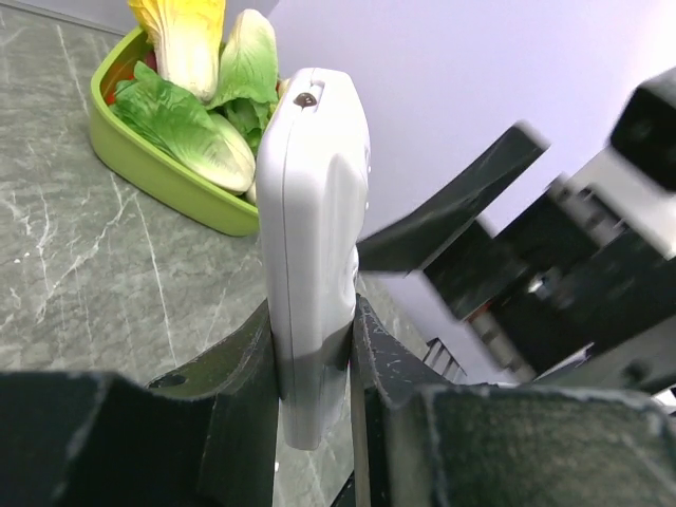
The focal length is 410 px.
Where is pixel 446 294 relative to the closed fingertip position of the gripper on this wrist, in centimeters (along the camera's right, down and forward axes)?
(7.1, 0.5, 9.6)

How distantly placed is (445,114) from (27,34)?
605 millimetres

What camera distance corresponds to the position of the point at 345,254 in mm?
93

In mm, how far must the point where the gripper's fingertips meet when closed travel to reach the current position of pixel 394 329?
600

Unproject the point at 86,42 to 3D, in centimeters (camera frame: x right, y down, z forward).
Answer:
(-35.8, -30.5, 58.4)

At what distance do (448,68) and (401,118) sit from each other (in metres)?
0.11

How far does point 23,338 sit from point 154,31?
1.339 ft

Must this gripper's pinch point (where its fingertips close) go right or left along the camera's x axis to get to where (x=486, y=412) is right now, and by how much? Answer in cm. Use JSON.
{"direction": "right", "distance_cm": 1.8}

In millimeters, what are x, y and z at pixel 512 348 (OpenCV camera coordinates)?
(96, 50, 224)

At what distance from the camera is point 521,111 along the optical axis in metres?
0.65

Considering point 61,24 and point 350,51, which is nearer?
point 61,24

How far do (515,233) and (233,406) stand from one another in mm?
207

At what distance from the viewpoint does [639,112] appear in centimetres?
19.2

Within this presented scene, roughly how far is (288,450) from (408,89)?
60.2 cm

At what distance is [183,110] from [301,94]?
399 mm

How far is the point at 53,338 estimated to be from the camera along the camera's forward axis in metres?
0.34

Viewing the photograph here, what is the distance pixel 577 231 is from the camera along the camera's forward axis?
0.22 m

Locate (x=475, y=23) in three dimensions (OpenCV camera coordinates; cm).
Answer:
(22.2, -37.1, 65.3)

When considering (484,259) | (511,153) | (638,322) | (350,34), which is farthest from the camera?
(350,34)

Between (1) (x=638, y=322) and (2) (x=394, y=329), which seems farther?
(2) (x=394, y=329)

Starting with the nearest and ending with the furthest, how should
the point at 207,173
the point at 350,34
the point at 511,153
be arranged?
the point at 511,153
the point at 207,173
the point at 350,34

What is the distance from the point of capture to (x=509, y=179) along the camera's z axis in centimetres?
21.5

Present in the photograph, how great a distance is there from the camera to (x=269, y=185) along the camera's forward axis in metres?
0.07

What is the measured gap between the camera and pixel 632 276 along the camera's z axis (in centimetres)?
19.0

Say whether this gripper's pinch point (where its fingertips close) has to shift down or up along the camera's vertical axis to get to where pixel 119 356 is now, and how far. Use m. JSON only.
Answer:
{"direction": "down", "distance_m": 0.073}

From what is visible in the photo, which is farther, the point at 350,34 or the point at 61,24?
the point at 350,34

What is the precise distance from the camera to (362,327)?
0.361ft
